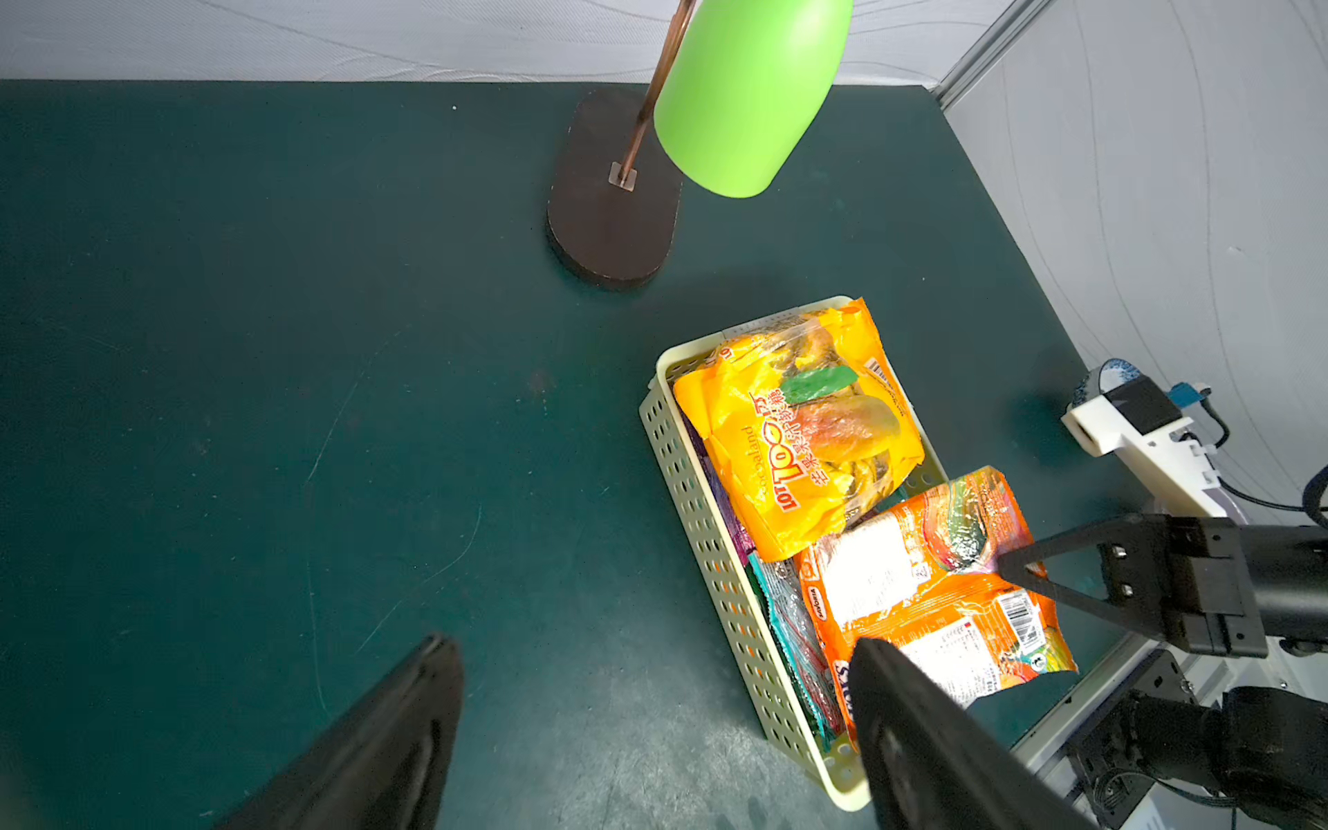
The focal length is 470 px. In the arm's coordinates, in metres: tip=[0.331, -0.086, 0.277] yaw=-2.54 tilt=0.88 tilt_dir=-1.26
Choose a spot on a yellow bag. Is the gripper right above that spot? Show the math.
Yellow bag: at (798, 430)
Going straight down, the gripper lands at: (538, 612)
Offset right in the image ≈ 0.153 m
Offset up in the image ≈ 0.107 m
Image right, in the arm's axes = (cos(yaw), sin(yaw)) = (cos(-2.54), sin(-2.54)) = (-0.824, -0.566)
Image up, in the arm's axes = (-sin(yaw), cos(yaw)) = (0.566, -0.824)
Move = offset right * image right + offset up * image up = 0.153 * (-0.824, -0.566) + 0.107 * (0.566, -0.824) = (-0.066, -0.175) m
New position = tip + move = (0.331, -0.086) + (-0.066, -0.175) = (0.265, -0.261) m
Distance to move = sqrt((-0.066)^2 + (-0.175)^2) = 0.187 m
Lined up (within 0.02 m)? 0.187 >= 0.02, so no
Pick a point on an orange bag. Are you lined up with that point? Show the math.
Orange bag: at (927, 596)
Going straight down, the gripper lands at: (538, 612)
Offset right in the image ≈ 0.244 m
Offset up in the image ≈ 0.009 m
Image right, in the arm's axes = (cos(yaw), sin(yaw)) = (cos(-2.54), sin(-2.54)) = (-0.824, -0.566)
Image up, in the arm's axes = (-sin(yaw), cos(yaw)) = (0.566, -0.824)
Move = offset right * image right + offset up * image up = 0.244 * (-0.824, -0.566) + 0.009 * (0.566, -0.824) = (-0.196, -0.146) m
New position = tip + move = (0.331, -0.086) + (-0.196, -0.146) = (0.135, -0.232) m
Distance to move = sqrt((-0.196)^2 + (-0.146)^2) = 0.244 m
Lined up (within 0.02 m)? 0.244 >= 0.02, so no
